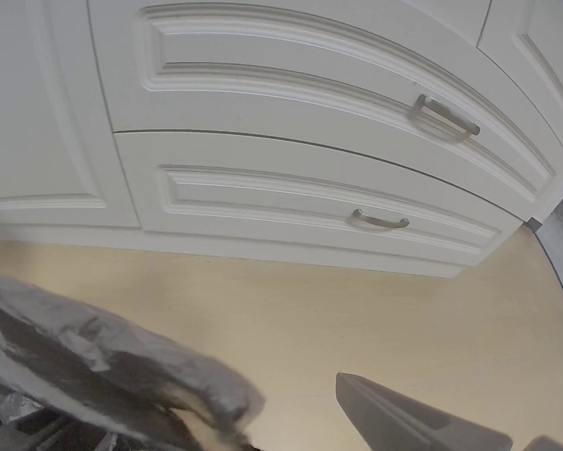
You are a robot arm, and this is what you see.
Question: Camera distance of the surface at (164, 98)?
Answer: Approximately 8.3 in

Question: is the surface at (240, 111) further away than 20 in from cam
Answer: No

Question: Range to the surface at (186, 100)?
Answer: Approximately 8.5 in

Question: Say which is more distant from the camera: the surface at (419, 384) or the surface at (134, 187).
Answer: The surface at (419, 384)

Question: Taking 30 in as the threshold, is the surface at (393, 304) beyond it from the camera?
Answer: No

Question: What's the range from the camera to the surface at (34, 247)?
Answer: Approximately 12.8 in

